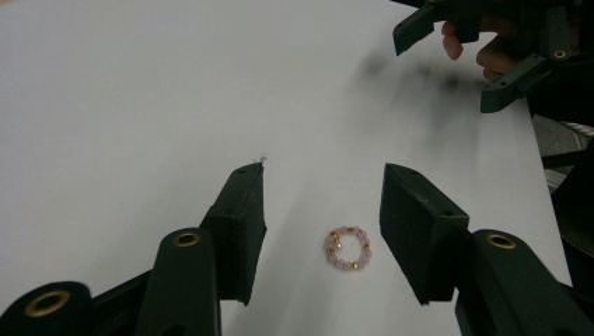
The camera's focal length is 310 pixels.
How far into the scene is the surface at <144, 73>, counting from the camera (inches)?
10.0 inches
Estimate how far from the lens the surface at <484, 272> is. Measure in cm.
6.2 centimetres
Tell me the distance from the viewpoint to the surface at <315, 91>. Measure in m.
0.271 metres
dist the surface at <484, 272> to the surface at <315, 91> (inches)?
9.0 inches
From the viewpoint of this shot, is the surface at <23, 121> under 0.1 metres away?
no
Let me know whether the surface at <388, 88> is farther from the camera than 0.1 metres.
yes
